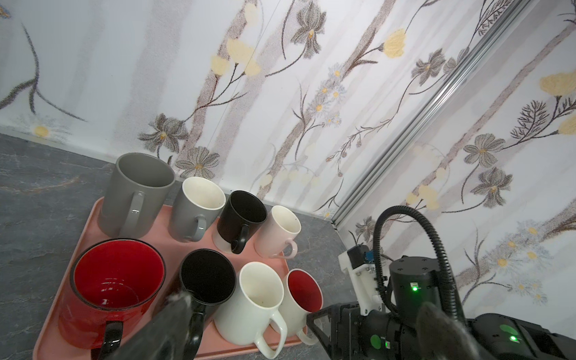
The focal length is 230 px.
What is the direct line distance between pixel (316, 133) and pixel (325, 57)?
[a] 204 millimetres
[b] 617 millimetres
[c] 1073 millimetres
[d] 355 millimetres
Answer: a
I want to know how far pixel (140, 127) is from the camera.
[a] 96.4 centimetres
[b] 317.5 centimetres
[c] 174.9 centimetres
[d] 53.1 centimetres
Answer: d
